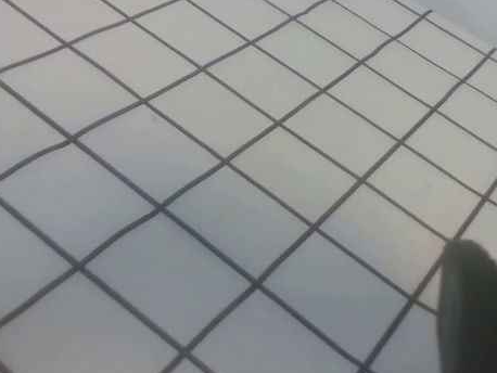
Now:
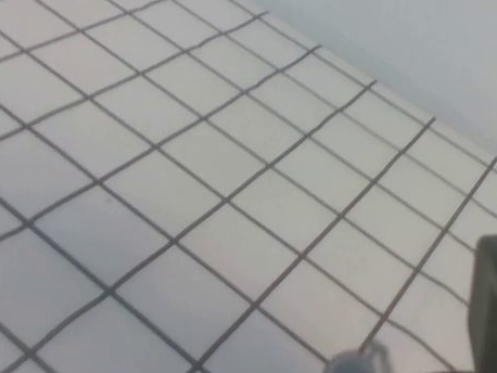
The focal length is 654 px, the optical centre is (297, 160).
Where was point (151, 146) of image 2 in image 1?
[197, 68]
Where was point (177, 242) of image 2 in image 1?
[228, 162]
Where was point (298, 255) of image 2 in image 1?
[358, 179]
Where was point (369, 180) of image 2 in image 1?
[429, 108]
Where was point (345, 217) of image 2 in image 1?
[405, 143]
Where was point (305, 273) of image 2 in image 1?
[365, 197]
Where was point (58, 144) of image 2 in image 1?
[100, 63]
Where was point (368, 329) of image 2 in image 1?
[436, 254]
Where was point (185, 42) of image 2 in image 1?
out of view
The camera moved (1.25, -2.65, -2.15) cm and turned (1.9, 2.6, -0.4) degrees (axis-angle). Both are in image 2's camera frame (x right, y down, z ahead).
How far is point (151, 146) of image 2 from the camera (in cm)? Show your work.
In image 1: (197, 68)
Lens distortion: small
Corrected for the turn = (197, 68) rotated by (-1.9, -2.6, 0.4) degrees = (167, 89)
Shift in y = 89 - 146 = -57 px
Pixels from centre = 89 - 160 = -71 px
Depth = (focal length · move down - pixels from centre · move ahead) / shift = (654 · (-2.65) - (-71) · (-2.15)) / (-57) = (-1733.1 - 152.65) / (-57) = -1885.75 / (-57) = 33.1 cm
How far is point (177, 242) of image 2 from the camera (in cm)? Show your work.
In image 1: (228, 162)
Lens distortion: small
Corrected for the turn = (228, 162) rotated by (-1.9, -2.6, 0.4) degrees = (198, 183)
Shift in y = 183 - 242 = -59 px
Pixels from centre = 183 - 160 = 23 px
Depth = (focal length · move down - pixels from centre · move ahead) / shift = (654 · (-2.65) - 23 · (-2.15)) / (-59) = (-1733.1 - (-49.45)) / (-59) = -1683.65 / (-59) = 28.5 cm
